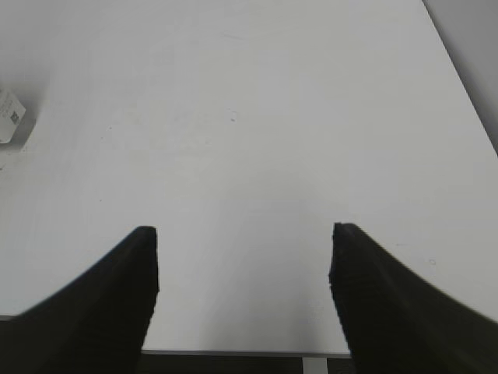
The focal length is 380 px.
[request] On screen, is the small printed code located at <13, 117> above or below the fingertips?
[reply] above
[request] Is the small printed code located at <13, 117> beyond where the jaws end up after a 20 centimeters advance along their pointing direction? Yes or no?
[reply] yes
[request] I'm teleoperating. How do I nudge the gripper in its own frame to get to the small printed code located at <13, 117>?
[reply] 25.1 centimeters left / 4.7 centimeters down / 31.8 centimeters forward
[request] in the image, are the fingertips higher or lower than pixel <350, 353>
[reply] higher
